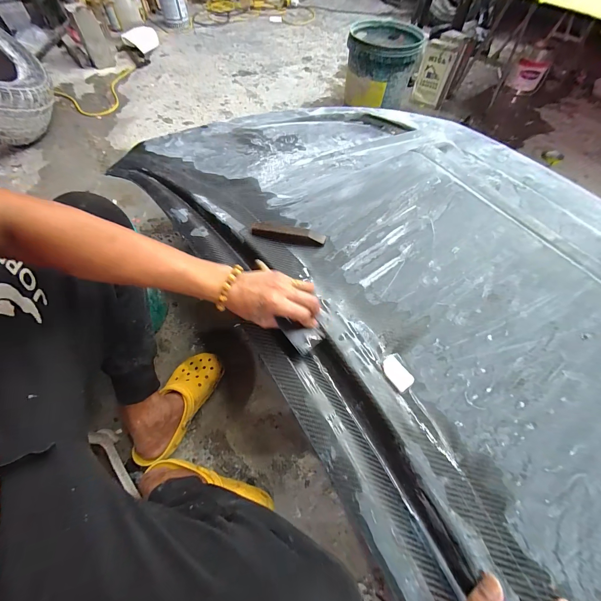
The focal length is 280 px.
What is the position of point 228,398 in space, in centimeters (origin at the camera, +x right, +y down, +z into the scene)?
(-18.1, 24.5, 69.2)

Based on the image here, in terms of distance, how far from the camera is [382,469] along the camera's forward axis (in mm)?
358

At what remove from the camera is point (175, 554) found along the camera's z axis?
0.251 meters

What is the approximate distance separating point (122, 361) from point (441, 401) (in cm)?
51.8

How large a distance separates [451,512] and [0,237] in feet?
1.822

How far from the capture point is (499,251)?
45.2 cm

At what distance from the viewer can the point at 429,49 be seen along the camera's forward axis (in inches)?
51.86

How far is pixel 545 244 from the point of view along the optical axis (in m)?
0.452

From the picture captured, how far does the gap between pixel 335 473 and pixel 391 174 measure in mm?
532

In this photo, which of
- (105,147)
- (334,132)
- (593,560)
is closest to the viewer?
(593,560)

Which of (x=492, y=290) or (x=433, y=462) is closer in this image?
(x=433, y=462)

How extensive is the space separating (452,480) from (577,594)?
0.147m

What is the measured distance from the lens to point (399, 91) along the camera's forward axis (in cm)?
118.9

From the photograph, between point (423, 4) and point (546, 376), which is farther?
point (423, 4)

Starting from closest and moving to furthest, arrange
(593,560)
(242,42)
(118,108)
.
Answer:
(593,560) → (118,108) → (242,42)

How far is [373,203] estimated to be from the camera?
528 mm

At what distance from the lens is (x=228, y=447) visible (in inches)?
24.68

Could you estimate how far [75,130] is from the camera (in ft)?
4.000

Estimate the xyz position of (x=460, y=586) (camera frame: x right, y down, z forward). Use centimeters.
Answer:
(17.3, 31.0, 29.9)

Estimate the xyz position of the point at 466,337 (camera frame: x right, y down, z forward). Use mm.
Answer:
(244, 55, 406)

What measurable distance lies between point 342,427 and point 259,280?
0.232 meters

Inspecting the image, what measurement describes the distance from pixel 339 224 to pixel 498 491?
0.450m

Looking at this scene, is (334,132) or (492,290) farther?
(334,132)
